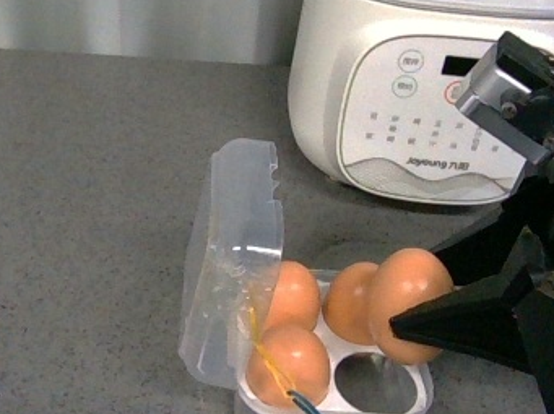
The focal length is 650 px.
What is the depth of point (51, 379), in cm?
36.2
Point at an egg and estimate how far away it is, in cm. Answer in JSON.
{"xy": [294, 349], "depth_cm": 31.0}
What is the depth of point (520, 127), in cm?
24.1
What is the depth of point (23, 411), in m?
0.344
